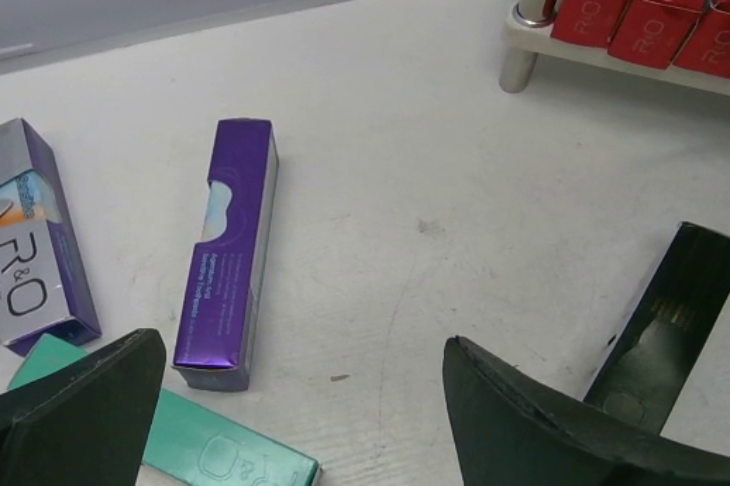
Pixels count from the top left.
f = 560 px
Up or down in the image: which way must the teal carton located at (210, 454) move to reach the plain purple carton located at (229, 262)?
Up

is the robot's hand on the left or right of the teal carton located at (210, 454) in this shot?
Right

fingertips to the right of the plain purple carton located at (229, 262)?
Yes

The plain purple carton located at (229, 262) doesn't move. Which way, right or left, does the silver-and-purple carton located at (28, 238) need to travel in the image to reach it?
Right

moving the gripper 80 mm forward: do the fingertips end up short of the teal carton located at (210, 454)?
No

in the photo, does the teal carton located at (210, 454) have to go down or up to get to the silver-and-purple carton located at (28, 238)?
Up

